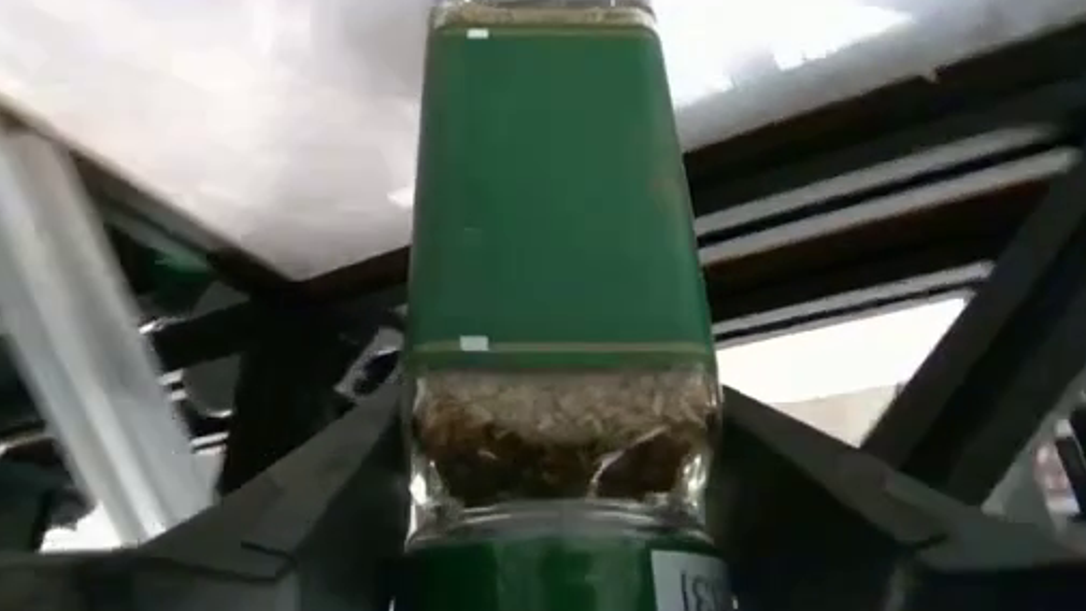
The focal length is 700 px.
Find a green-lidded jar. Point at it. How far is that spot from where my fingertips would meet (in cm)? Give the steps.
Where the fingertips would meet: at (562, 414), depth ≈ 10.9 cm
Green-lidded jar: at (560, 356), depth ≈ 9.1 cm
Ahead = object depth − fingertip depth = 9.1 − 10.9 = -1.8 cm
Right of the fingertips ≈ -0.2 cm
Down from the fingertips ≈ -1.1 cm
Straight-line distance = √(ahead² + right² + down²) = √((-1.8)² + (-0.2)² + (-1.1)²) = 2.1 cm
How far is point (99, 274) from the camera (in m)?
0.17
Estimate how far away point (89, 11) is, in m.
0.13
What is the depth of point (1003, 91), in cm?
13.4
